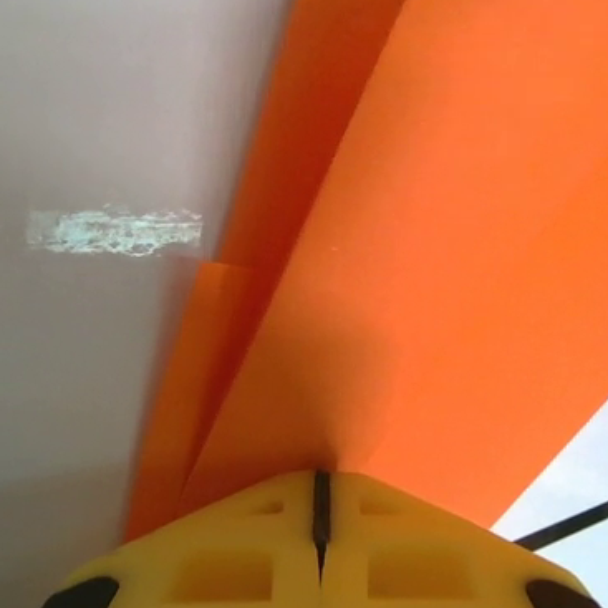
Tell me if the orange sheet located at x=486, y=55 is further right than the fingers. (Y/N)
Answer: Y
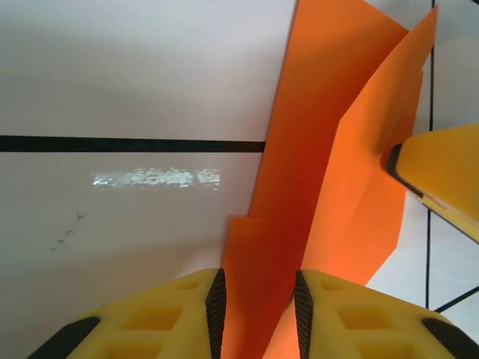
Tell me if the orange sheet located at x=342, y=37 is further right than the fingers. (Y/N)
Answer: Y
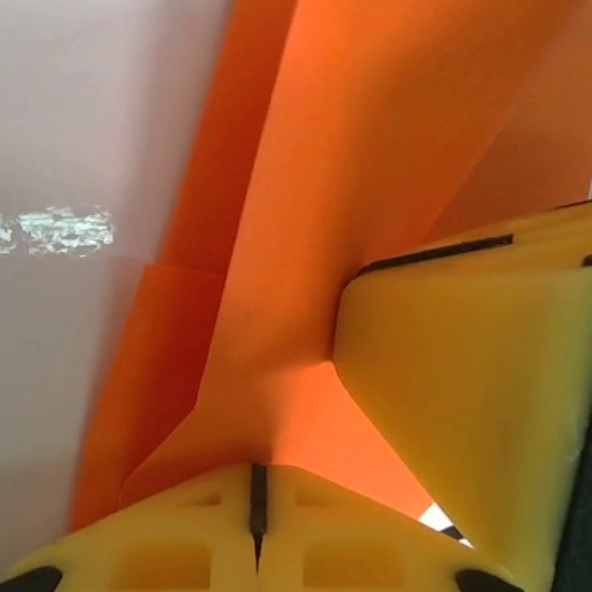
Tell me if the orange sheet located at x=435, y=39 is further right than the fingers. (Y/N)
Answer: Y
